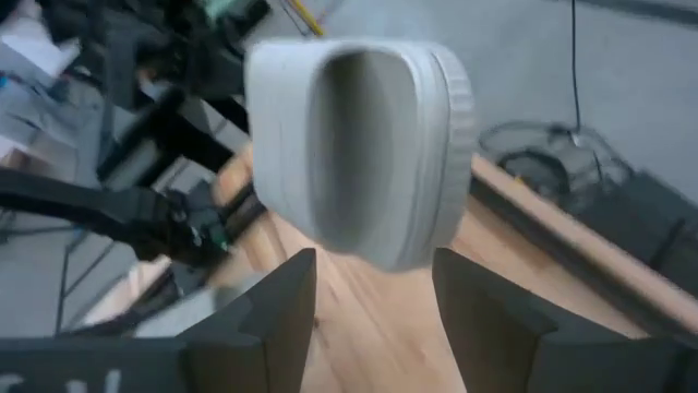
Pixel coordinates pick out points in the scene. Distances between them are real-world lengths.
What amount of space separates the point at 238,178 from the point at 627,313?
1.967 ft

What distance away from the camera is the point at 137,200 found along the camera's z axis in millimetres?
509

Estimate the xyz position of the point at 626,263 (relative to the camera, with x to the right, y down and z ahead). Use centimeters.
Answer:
(24.1, 5.6, 29.9)

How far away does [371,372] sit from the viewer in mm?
379

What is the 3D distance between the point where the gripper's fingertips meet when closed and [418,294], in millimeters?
302

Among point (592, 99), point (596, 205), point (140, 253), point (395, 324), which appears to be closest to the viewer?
point (395, 324)

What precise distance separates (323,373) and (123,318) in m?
0.389

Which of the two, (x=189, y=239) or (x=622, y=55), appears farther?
(x=622, y=55)

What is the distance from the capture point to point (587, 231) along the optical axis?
32.6cm

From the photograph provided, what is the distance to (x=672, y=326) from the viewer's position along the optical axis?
0.863ft

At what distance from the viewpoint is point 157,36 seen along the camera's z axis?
0.254 meters

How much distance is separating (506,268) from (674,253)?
1.334 feet

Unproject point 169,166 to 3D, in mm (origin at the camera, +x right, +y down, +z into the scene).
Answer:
(-411, -74, 834)

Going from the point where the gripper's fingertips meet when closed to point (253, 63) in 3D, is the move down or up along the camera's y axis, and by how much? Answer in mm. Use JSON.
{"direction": "up", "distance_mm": 87}

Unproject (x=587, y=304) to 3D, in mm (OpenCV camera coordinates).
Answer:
(211, 92, 304)

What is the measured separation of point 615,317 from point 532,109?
49.93 inches

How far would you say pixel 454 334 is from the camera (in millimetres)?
90

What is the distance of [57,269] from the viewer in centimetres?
310.7

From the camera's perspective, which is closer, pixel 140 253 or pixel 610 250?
pixel 610 250

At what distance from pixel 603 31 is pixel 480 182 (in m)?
1.418

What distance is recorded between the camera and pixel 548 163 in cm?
120.1

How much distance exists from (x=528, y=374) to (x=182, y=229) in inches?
23.06

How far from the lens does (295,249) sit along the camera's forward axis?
519 millimetres

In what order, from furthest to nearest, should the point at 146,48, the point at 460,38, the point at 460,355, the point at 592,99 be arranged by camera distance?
the point at 460,38 → the point at 592,99 → the point at 146,48 → the point at 460,355

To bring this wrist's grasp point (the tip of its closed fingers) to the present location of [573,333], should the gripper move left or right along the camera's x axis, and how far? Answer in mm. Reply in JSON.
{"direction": "right", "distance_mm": 28}

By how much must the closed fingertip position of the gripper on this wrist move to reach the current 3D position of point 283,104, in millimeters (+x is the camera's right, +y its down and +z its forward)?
(-38, -60, 50)
